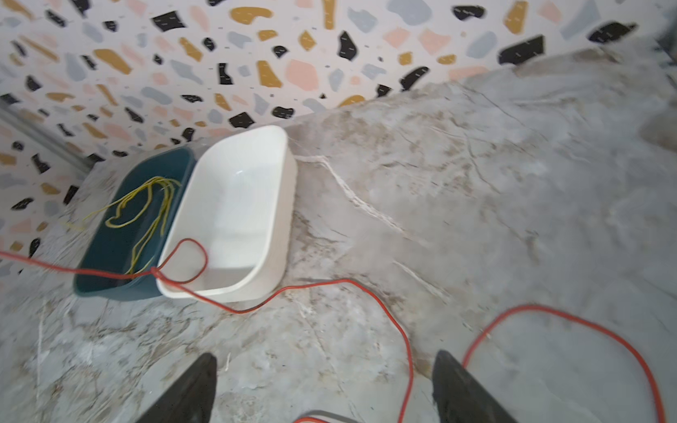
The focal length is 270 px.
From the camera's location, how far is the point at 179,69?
1.600 feet

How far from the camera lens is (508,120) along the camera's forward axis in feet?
1.188

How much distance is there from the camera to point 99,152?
0.705 m

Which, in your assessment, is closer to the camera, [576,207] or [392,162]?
[576,207]

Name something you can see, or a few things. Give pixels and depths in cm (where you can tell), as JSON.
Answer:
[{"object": "white bin", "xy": [277, 204], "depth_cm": 33.1}, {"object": "red cable", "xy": [405, 339]}]

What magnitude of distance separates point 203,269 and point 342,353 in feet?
0.764

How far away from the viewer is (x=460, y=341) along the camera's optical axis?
25.7cm

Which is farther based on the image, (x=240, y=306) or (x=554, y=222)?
(x=240, y=306)

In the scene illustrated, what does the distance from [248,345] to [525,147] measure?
0.391m

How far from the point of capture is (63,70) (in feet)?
1.670

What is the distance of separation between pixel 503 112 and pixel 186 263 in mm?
462

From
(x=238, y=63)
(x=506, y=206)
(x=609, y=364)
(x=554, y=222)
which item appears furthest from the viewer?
(x=238, y=63)

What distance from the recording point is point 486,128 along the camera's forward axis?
1.206ft

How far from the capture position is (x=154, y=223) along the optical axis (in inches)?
18.92

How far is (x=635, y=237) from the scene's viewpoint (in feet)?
0.846

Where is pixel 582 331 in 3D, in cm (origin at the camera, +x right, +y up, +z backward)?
(19.7, -9.1, -23.6)

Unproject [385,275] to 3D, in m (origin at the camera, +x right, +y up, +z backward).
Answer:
(0.051, -0.066, -0.309)

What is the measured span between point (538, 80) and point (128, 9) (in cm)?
61.2
